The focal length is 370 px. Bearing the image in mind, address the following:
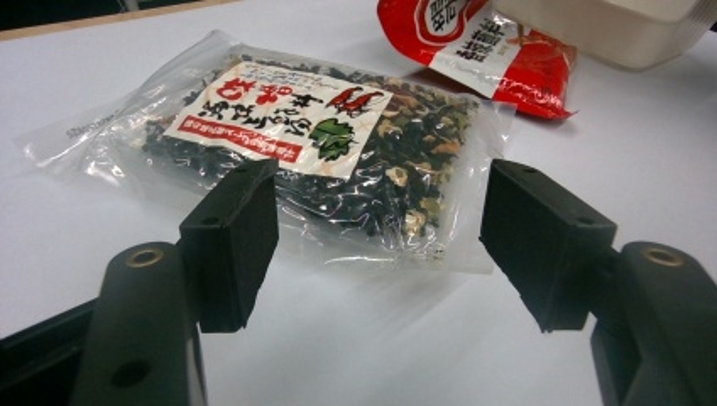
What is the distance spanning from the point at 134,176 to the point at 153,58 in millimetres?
163

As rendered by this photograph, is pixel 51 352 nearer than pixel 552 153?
Yes

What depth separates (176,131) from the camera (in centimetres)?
21.9

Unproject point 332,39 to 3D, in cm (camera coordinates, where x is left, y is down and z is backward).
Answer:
(2.5, -16.4, -37.0)

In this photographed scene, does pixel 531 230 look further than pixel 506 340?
No

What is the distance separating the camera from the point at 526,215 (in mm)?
89

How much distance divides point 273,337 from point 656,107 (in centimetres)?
37.8

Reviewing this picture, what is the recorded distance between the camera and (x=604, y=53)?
1.214 feet

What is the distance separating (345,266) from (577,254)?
125mm

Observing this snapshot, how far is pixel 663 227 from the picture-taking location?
225 millimetres

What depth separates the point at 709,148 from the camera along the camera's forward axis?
29.0 cm

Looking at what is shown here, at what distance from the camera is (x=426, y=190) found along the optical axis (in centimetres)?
20.3

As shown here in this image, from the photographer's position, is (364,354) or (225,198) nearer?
(225,198)

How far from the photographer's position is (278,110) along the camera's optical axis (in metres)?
0.233

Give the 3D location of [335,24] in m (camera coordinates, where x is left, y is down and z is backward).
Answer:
(0.023, -0.192, -0.395)

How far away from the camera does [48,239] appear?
0.183m

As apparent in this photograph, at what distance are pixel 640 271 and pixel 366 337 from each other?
0.118 meters

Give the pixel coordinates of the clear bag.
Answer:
(323,142)
